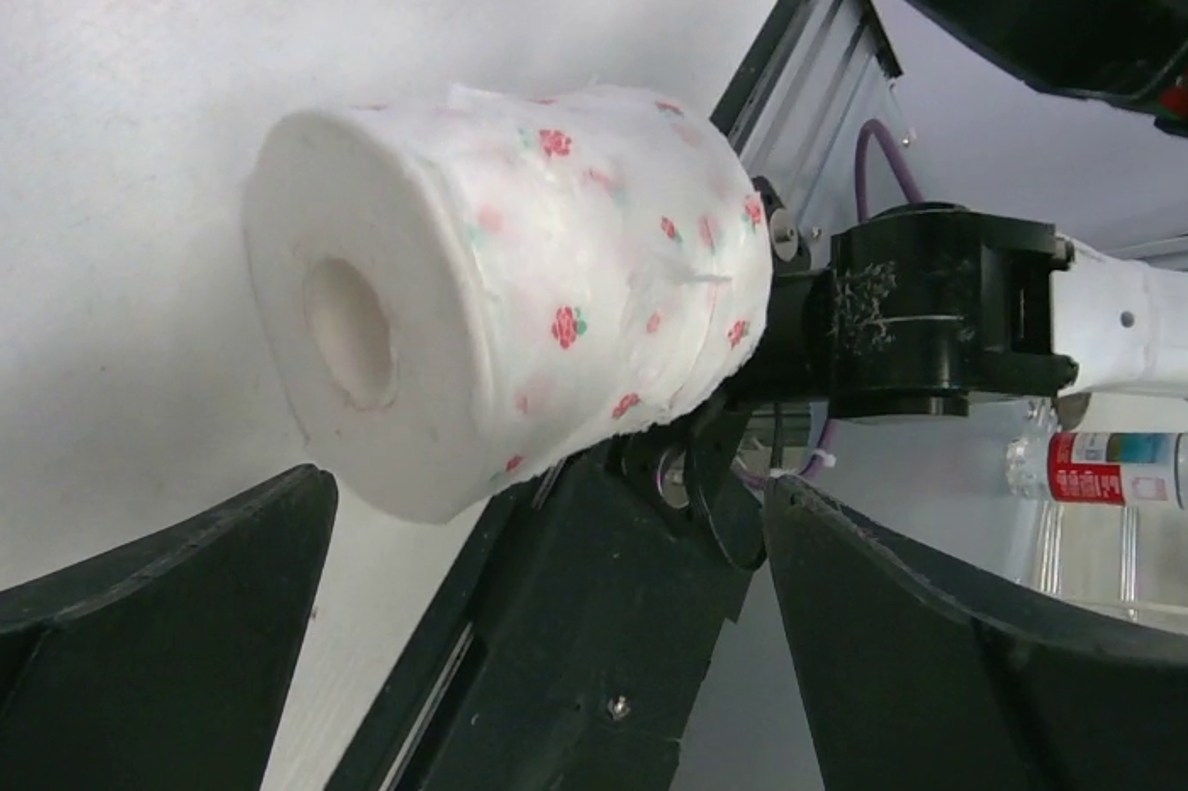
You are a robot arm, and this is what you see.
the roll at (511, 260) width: 95 millimeters
